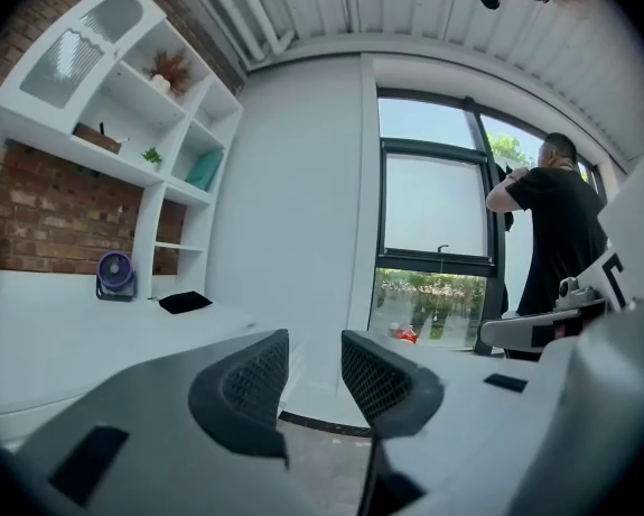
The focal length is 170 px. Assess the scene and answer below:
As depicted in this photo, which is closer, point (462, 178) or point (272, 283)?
point (272, 283)

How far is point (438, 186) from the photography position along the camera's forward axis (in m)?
1.02

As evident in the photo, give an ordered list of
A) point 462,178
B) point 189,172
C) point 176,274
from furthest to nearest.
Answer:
1. point 462,178
2. point 176,274
3. point 189,172

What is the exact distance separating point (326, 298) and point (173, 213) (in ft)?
3.29

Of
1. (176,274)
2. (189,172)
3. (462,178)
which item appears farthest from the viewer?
(462,178)

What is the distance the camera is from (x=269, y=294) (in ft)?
2.85

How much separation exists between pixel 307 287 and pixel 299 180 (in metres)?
0.58

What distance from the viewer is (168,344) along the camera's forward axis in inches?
13.15

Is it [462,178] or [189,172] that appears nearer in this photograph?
[189,172]

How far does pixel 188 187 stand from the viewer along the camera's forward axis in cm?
59.3

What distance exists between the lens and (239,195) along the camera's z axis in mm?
936

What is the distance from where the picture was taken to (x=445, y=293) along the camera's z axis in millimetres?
1030

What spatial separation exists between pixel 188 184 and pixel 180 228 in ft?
1.12

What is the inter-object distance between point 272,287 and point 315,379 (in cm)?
54.8

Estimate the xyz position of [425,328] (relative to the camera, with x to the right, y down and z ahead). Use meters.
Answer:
(0.719, 0.495, 1.048)

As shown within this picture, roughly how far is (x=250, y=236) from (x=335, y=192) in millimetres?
529

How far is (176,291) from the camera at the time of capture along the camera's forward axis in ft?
2.32

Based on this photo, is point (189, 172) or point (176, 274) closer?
point (189, 172)

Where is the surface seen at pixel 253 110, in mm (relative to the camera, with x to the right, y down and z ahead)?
(-518, -1128, 974)

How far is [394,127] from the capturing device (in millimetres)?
1087

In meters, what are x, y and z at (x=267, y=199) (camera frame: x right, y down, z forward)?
(-0.312, -0.335, 0.900)

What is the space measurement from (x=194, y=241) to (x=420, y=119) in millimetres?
1874

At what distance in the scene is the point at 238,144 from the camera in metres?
0.97
